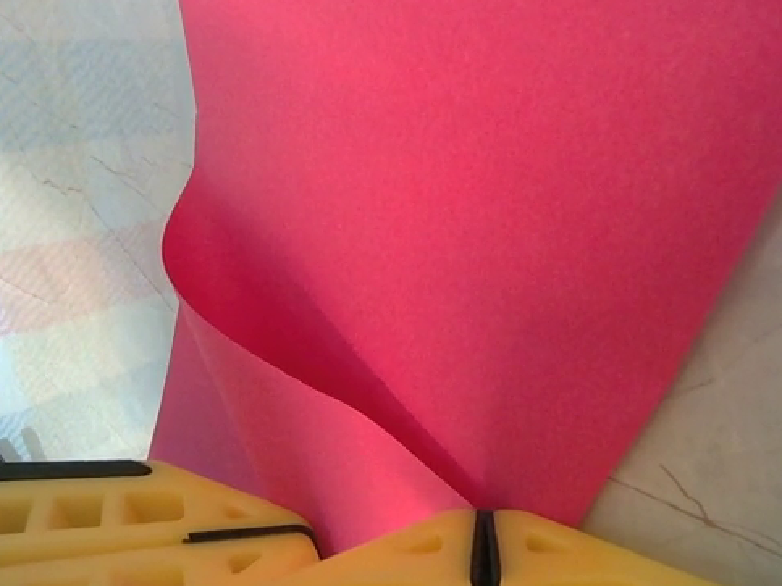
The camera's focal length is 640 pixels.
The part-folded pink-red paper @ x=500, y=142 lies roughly six centimetres from the fingertips.
